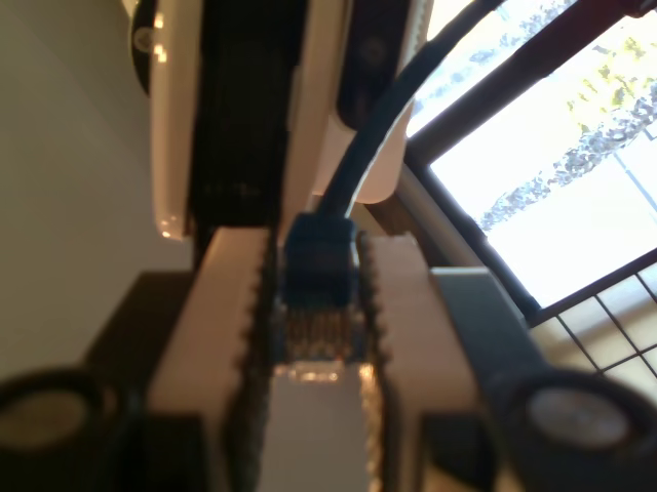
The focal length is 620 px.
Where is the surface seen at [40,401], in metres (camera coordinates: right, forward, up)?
(-0.032, 0.071, -0.017)

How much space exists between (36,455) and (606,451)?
2.29 inches

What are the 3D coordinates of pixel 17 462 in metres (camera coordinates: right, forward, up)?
(-0.031, 0.063, -0.021)

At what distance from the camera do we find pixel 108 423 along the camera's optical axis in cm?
6.6

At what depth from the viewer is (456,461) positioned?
2.53 inches

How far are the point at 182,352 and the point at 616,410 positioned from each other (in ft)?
0.17

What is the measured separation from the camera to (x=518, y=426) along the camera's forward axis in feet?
0.21

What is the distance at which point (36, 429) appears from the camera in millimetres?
69

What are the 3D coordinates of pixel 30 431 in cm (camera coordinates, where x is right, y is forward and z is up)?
(-3.2, 6.9, -2.0)

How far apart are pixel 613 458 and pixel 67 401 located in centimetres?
5.9

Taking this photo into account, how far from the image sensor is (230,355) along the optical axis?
79 mm

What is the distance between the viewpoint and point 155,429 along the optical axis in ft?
0.22

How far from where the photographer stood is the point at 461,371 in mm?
78

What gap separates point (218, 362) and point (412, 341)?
1.01 inches

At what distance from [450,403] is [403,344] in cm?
1.3

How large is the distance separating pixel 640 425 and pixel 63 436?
6.0 centimetres

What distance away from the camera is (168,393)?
73mm

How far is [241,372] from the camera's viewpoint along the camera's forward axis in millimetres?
77
